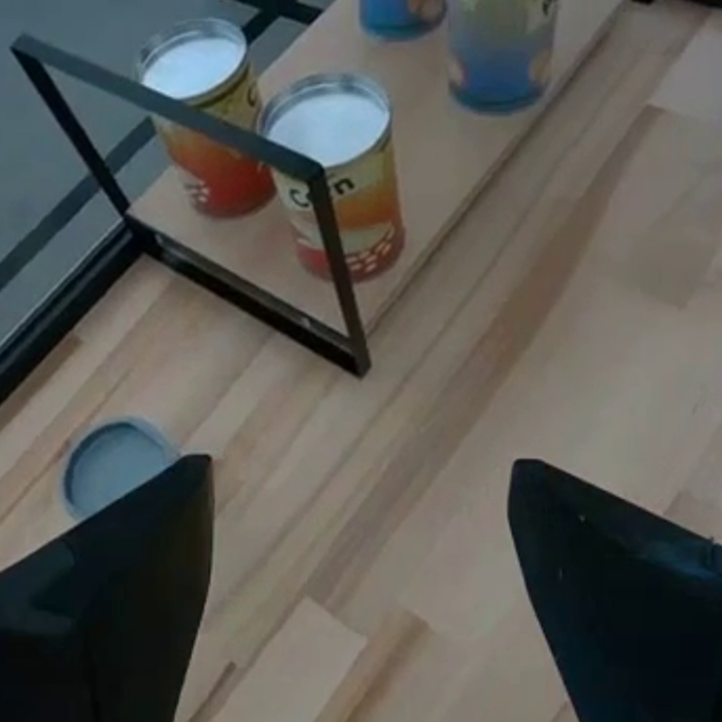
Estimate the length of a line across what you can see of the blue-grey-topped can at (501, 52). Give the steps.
Physical size ≈ 6.6 cm
Edges: (451, 52), (552, 52)
Size in pixels = 552 − 451 = 101 px
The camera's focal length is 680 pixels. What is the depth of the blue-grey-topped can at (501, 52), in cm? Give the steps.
Depth = focal length × physical size ÷ size in pixels = 680 × 6.6 ÷ 101 = 44.4 cm
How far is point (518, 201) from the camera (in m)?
0.474
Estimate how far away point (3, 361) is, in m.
0.475
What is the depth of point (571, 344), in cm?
41.8
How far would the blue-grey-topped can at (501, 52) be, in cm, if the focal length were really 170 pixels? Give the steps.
Depth = focal length × physical size ÷ size in pixels = 170 × 6.6 ÷ 101 = 11.1 cm
